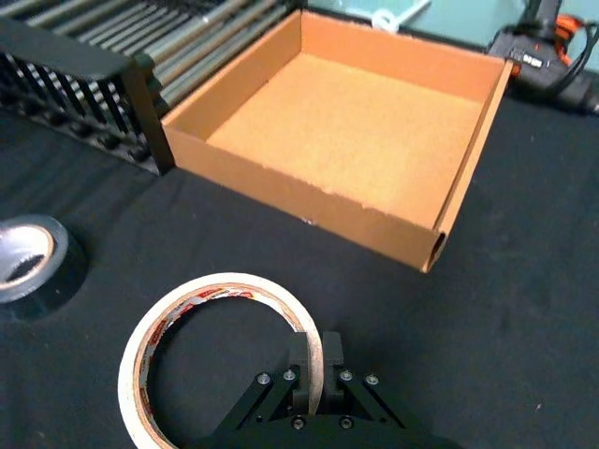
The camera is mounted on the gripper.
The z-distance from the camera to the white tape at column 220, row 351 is 20 cm.
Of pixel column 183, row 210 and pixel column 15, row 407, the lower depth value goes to pixel column 15, row 407.
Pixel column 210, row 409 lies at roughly 18 cm from the camera.
